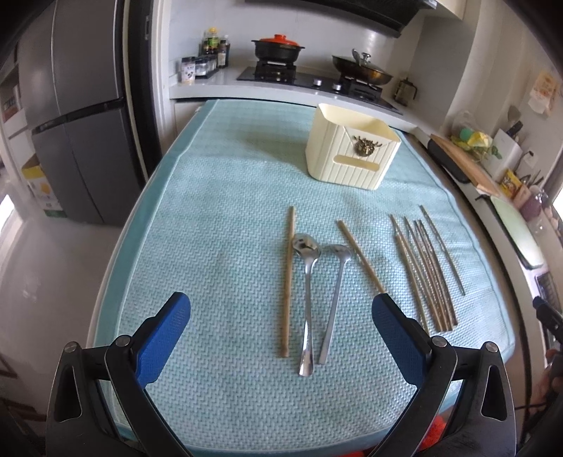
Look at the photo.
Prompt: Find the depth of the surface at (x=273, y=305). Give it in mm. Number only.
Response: 253

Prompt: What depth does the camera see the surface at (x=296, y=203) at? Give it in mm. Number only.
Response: 373

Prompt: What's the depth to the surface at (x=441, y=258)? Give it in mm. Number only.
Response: 345

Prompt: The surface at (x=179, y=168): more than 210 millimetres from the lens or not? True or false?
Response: True

